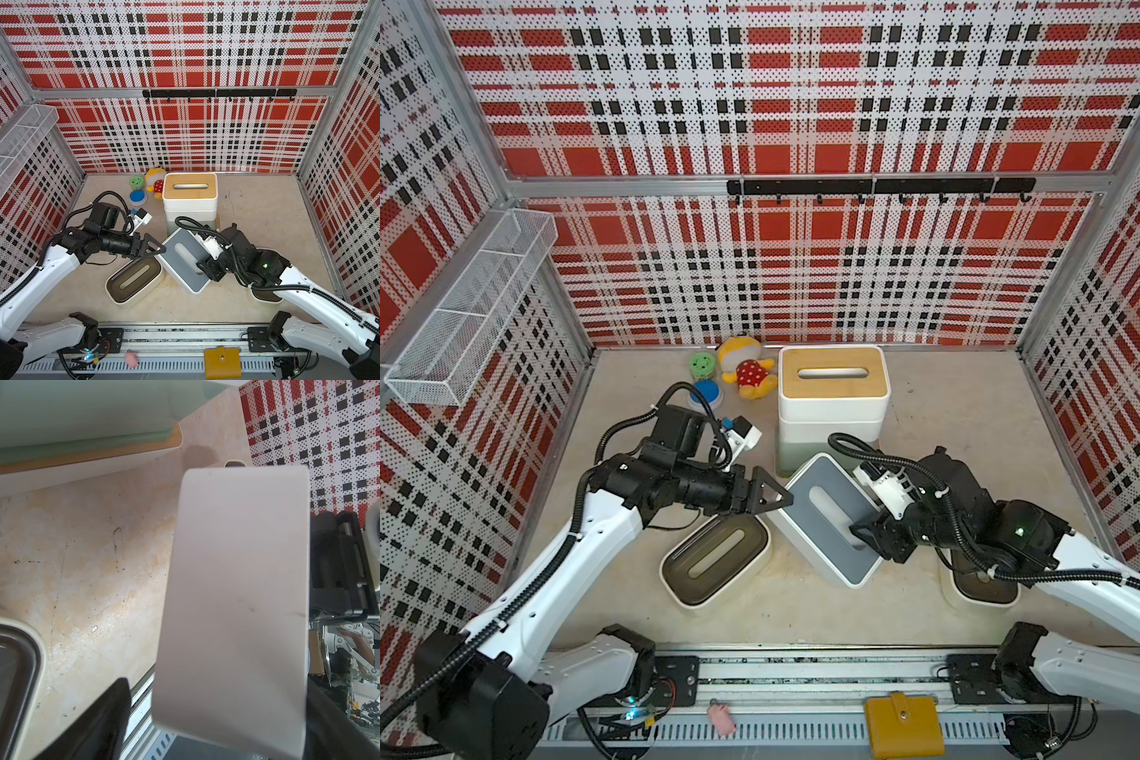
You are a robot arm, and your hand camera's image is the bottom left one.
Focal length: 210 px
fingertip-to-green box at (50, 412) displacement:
left: 8 cm, up: 11 cm, forward: 7 cm
